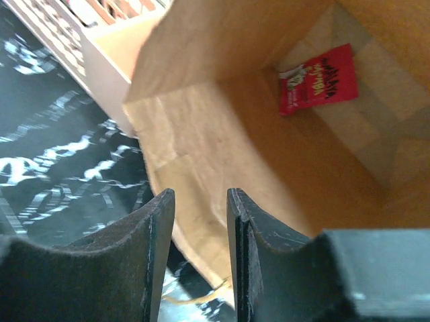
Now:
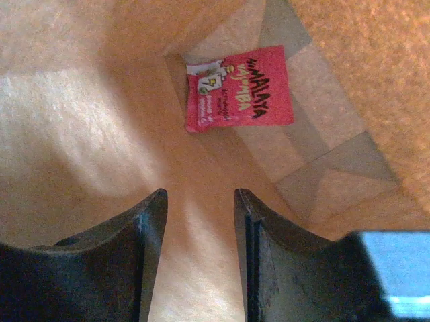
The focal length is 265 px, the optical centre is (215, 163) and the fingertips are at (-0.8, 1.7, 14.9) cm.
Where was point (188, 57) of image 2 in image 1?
[279, 67]
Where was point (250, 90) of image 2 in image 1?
[323, 79]
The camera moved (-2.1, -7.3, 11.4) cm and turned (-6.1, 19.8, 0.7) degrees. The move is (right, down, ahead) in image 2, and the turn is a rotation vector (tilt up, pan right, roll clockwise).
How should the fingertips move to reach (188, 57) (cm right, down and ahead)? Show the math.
Same point in image 1: (279, 67)
Lens distortion: too large to triangulate
Depth by eye ≈ 28.4 cm
Right of the camera = (x − centre x) × depth / focal length = (188 − 215) × 28.4 / 265 = -2.9 cm
Down from the camera = (y − centre y) × depth / focal length = (57 − 163) × 28.4 / 265 = -11.4 cm
From the fingertips = (right, down, depth) − fingertips = (-2.9, -11.4, 28.4) − (-0.8, 1.7, 14.9) = (-2.1, -13.1, 13.5) cm
Is that point where the fingertips would close? no
